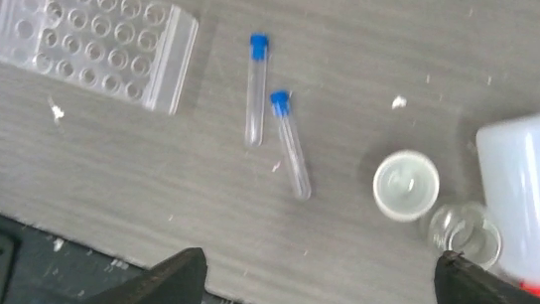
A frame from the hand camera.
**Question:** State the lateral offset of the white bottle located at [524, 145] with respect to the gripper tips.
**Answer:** 12.8 centimetres right

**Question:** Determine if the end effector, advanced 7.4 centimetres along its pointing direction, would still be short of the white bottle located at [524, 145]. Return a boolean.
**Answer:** true

